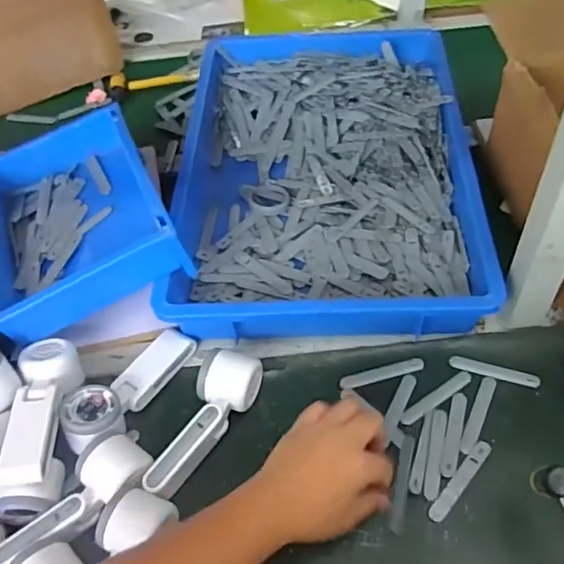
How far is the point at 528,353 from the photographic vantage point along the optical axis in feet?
2.02

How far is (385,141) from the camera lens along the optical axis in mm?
792

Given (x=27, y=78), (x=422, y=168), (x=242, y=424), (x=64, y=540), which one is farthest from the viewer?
(x=27, y=78)

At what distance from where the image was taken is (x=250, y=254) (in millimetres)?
734

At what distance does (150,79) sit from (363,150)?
0.47 metres

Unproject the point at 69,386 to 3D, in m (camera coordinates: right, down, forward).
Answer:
(-0.227, 0.115, 0.601)

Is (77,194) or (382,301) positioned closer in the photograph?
(382,301)

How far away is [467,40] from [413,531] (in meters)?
0.89

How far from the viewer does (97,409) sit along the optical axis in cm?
57.3

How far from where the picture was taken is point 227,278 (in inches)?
28.06

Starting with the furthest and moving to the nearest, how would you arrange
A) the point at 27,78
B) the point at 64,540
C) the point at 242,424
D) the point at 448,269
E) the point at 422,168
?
the point at 27,78 → the point at 422,168 → the point at 448,269 → the point at 242,424 → the point at 64,540

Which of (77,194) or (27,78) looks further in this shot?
(27,78)

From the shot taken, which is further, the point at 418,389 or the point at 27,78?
the point at 27,78

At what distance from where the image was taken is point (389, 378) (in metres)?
0.61

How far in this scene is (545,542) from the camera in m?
0.50

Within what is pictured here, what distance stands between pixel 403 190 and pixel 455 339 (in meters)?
0.23

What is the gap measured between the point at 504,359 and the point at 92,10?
87.5 cm

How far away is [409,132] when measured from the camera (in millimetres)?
781

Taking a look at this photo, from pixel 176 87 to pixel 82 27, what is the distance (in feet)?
0.57

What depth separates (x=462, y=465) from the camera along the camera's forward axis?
1.761ft

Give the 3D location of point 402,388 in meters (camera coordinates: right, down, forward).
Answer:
(0.134, 0.119, 0.599)

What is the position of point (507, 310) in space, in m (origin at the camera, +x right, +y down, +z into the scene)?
(0.254, 0.034, 0.609)

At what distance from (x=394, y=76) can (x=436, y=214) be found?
275 millimetres
